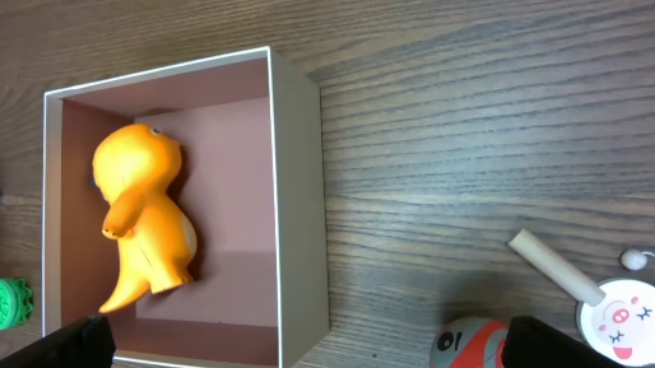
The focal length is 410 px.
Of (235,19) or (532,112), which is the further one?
(235,19)

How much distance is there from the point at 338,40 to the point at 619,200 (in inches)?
8.66

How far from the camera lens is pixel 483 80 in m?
0.291

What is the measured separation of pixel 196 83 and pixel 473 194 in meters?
0.209

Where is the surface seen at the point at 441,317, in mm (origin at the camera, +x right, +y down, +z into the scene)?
(78, 93, 290)

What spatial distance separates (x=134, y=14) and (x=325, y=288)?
1.051ft

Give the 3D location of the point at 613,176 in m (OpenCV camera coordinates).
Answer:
(0.176, -0.005, 0.265)

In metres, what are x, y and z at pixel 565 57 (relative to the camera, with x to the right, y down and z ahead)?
(0.154, -0.082, 0.277)

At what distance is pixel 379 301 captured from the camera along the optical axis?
0.303m

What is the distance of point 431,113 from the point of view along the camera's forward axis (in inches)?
11.84

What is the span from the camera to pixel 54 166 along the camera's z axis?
0.297 meters

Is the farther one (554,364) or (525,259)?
(525,259)

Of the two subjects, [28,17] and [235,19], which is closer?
[235,19]

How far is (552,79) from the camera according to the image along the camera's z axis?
0.914 ft

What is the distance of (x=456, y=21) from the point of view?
0.299m

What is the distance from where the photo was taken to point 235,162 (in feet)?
1.136

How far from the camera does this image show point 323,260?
0.302 meters

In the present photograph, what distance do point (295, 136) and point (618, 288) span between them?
213mm

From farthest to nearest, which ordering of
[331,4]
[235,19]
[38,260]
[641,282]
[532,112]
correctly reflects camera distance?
[38,260]
[235,19]
[331,4]
[532,112]
[641,282]

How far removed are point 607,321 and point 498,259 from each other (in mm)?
67

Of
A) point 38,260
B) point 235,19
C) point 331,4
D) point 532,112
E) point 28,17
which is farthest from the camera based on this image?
point 28,17

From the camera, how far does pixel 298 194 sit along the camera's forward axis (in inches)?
10.29

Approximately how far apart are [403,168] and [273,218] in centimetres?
11.0
